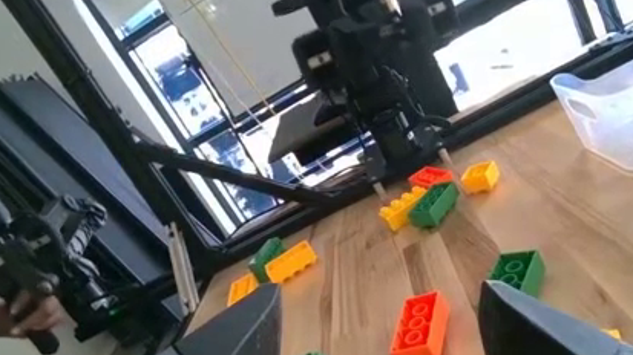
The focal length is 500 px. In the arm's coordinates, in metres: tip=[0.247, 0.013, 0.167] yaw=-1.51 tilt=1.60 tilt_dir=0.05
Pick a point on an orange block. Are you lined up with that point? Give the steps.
Orange block: pixel (416, 345)
Spot straight below the gripper: below the picture
Error right in the picture ≈ -0.033 m
Error up in the picture ≈ 0.216 m
Picture right, in the arm's axes = (cos(yaw), sin(yaw)) = (cos(-1.51), sin(-1.51)) = (0.061, -0.998)
Picture up, in the arm's axes = (-sin(yaw), cos(yaw)) = (0.998, 0.061)
Move = error right × picture right + error up × picture up = -0.033 × (0.061, -0.998) + 0.216 × (0.998, 0.061) = (0.214, 0.046) m
New position = tip + move = (0.247, 0.013) + (0.214, 0.046) = (0.461, 0.059) m
Length of the move = √(0.214² + 0.046²) = 0.219 m
Lined up (within 0.02 m)? 0.219 ≥ 0.02, so no
